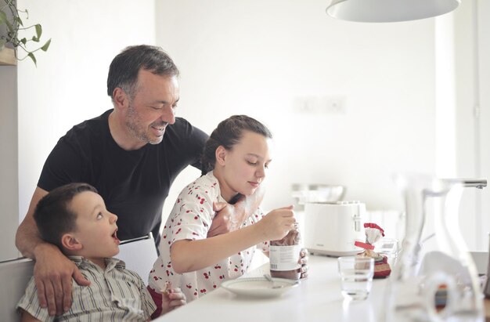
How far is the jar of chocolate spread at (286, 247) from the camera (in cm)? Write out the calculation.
Edges: (295, 222), (295, 280)
True span ~ 14.6 cm
Span in the image = 280 - 222 = 58 px
Focal length ~ 570 px
Depth = focal length * true span / span in the image = 570 * 14.6 / 58 = 143.5 cm
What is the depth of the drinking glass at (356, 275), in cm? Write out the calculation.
Edges: (356, 256), (356, 299)
True span ~ 9.6 cm
Span in the image = 299 - 256 = 43 px
Depth = focal length * true span / span in the image = 570 * 9.6 / 43 = 127.3 cm
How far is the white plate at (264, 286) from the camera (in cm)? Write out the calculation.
Edges: (221, 284), (297, 284)
True span ~ 17.6 cm
Span in the image = 297 - 221 = 76 px
Depth = focal length * true span / span in the image = 570 * 17.6 / 76 = 132.0 cm
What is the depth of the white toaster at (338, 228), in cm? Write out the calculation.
Edges: (303, 228), (364, 228)
True span ~ 20.6 cm
Span in the image = 364 - 303 = 61 px
Depth = focal length * true span / span in the image = 570 * 20.6 / 61 = 192.5 cm
